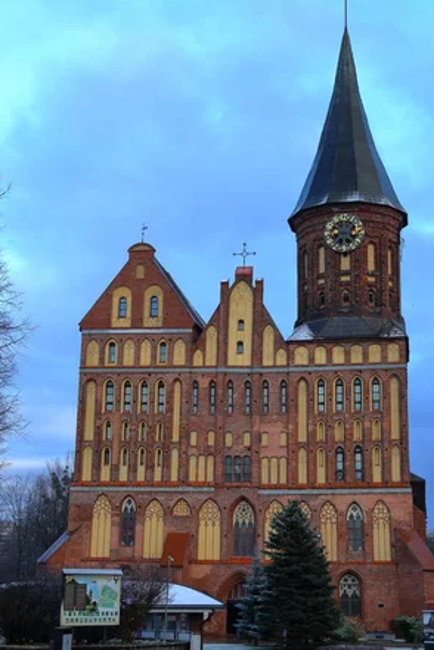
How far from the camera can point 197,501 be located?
52.2 m

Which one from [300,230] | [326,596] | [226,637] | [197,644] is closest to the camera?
[197,644]

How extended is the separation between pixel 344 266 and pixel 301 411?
1023cm

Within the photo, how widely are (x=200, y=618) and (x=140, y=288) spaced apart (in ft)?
64.5

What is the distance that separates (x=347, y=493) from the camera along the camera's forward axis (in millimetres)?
51133

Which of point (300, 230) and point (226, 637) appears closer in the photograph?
point (226, 637)

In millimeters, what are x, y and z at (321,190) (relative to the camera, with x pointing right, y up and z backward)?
(6472, 8348, -59491)

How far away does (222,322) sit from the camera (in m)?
54.7

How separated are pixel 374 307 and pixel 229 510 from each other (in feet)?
49.0

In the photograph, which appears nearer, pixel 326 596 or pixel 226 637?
pixel 326 596

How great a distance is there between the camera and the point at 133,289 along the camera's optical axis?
5544 cm

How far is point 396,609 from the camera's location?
48.9 meters

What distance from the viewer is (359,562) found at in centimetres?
5005

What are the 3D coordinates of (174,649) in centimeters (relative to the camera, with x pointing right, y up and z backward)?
(-139, -1073, -3144)

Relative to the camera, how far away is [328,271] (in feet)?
190

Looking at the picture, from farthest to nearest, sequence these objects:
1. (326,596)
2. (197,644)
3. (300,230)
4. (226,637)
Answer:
1. (300,230)
2. (226,637)
3. (326,596)
4. (197,644)

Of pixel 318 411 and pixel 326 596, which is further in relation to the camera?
pixel 318 411

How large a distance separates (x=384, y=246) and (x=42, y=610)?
117 ft

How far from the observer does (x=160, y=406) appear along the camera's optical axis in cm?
5373

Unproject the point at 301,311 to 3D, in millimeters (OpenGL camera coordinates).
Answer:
(5287, 825, -59489)

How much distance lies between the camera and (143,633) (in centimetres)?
4085

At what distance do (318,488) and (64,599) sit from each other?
2622cm

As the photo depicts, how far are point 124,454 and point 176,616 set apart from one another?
470 inches
